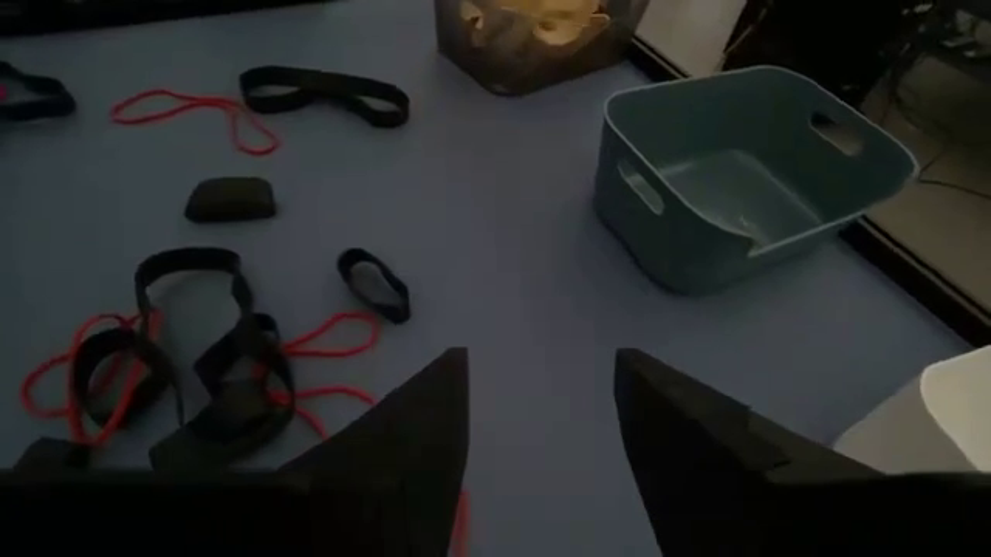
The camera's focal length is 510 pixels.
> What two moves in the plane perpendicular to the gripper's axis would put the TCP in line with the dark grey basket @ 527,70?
1.2 cm to the right; 7.5 cm up
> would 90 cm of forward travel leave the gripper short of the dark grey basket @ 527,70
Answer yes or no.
no
